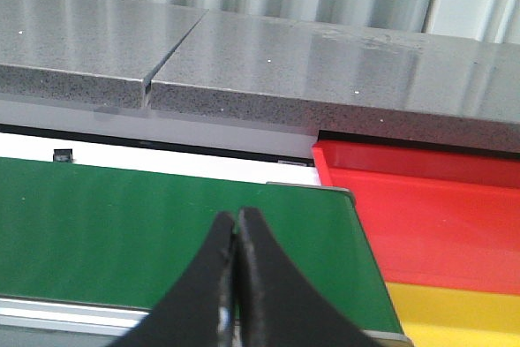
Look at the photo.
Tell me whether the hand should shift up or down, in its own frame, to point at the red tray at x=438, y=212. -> Down
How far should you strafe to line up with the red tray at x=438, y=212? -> 22.3 centimetres right
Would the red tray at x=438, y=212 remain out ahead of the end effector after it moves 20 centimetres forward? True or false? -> True
